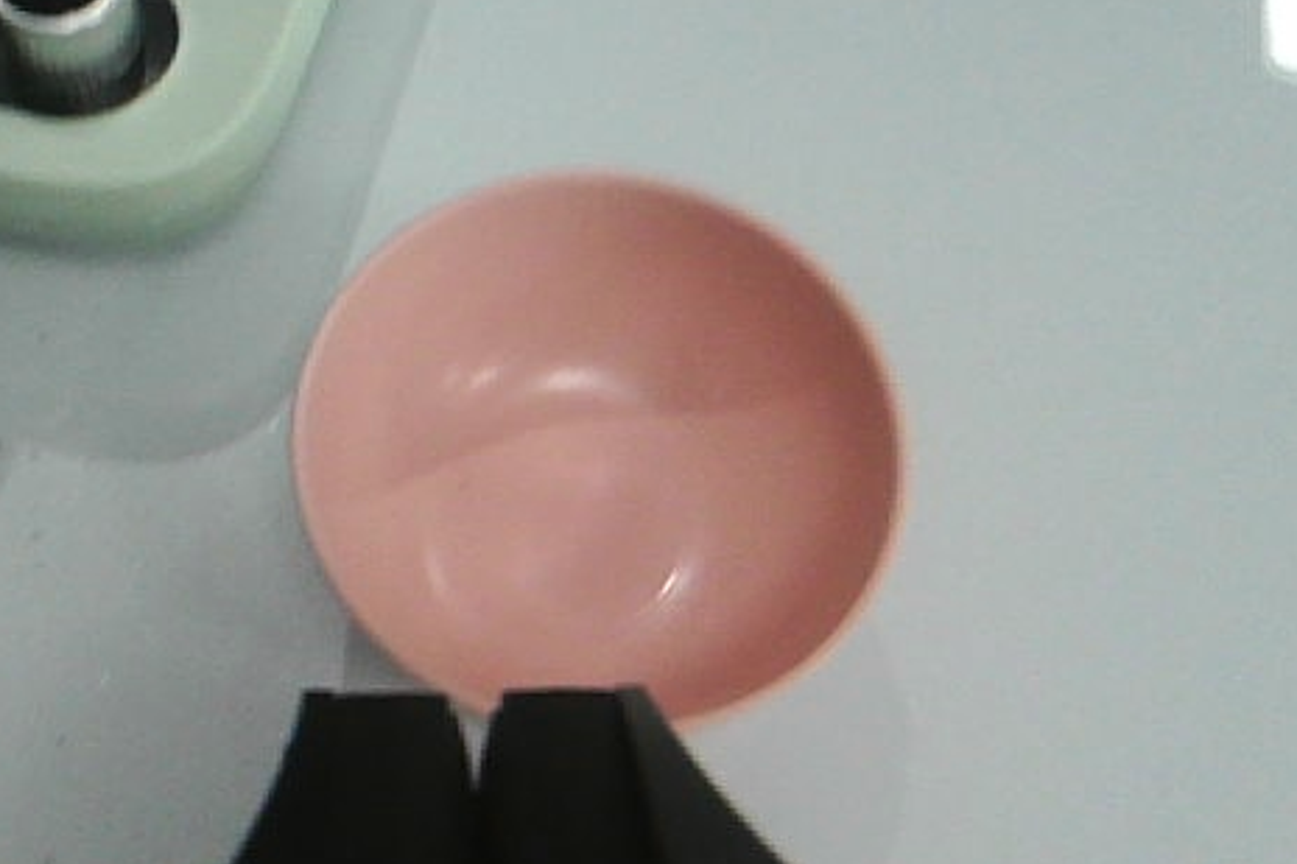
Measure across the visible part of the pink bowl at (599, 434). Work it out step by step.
Real size ~ 13.2 cm
Opposite edges: (294, 431), (900, 457)
Apparent size = sqrt((900 - 294)**2 + (457 - 431)**2) = 607 px
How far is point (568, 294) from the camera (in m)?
0.337
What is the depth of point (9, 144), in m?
0.331
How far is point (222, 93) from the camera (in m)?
0.339
